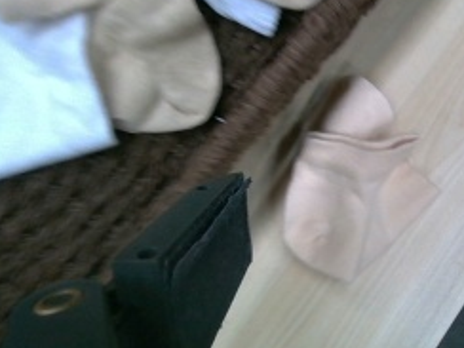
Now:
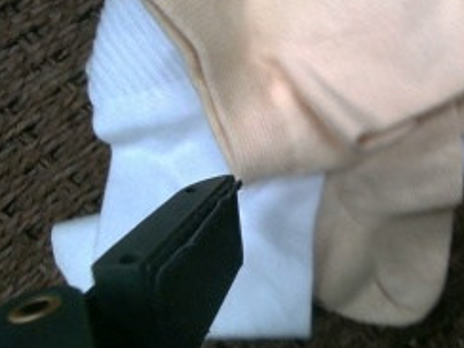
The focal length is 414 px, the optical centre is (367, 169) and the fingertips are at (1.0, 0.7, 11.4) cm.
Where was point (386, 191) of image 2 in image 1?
[140, 18]
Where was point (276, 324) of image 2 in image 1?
[84, 137]
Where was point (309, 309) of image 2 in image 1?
[106, 120]
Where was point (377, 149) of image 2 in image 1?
out of view
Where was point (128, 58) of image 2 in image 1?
out of view
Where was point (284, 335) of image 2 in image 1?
[93, 147]
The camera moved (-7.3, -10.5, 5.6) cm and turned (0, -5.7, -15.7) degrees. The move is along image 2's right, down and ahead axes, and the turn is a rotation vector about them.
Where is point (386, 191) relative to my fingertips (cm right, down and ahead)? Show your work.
Same point in image 1: (140, 18)
Lens distortion: small
With the camera's turn undone = (140, 18) rotated by (0, 5.7, 15.7) degrees = (237, -24)
Disparity in y = -24 - 191 = -215 px
Pixels from centre = -24 - 169 = -193 px
Depth = (focal length · move down - pixels from centre · move ahead) / disparity = (414 · (-10.5) - (-193) · 5.6) / (-215) = (-4347 - (-1080.8)) / (-215) = -3266.2 / (-215) = 15.2 cm
Right of the camera = (x - centre x) · depth / focal length = (386 - 367) · 15.2 / 414 = 0.7 cm
Down from the camera = (y - centre y) · depth / focal length = (191 - 169) · 15.2 / 414 = 0.8 cm
Offset = (right, down, depth) - fingertips = (0.7, 0.8, 15.2) - (1.0, 0.7, 11.4) = (-0.3, 0.1, 3.8) cm
Would closing now pinch that exact spot? no
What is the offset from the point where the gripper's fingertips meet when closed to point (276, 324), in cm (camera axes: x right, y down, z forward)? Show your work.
Same point in image 1: (84, 137)
Lens distortion: small
With the camera's turn undone = (84, 137) rotated by (0, 5.7, 15.7) degrees = (158, 73)
Disparity in y = 73 - 324 = -251 px
Pixels from centre = 73 - 169 = -96 px
Depth = (focal length · move down - pixels from centre · move ahead) / disparity = (414 · (-10.5) - (-96) · 5.6) / (-251) = (-4347 - (-537.6)) / (-251) = -3809.4 / (-251) = 15.2 cm
Right of the camera = (x - centre x) · depth / focal length = (276 - 367) · 15.2 / 414 = -3.3 cm
Down from the camera = (y - centre y) · depth / focal length = (324 - 169) · 15.2 / 414 = 5.7 cm
Offset = (right, down, depth) - fingertips = (-3.3, 5.7, 15.2) - (1.0, 0.7, 11.4) = (-4.3, 5.0, 3.8) cm
Would closing now pinch that exact spot? no
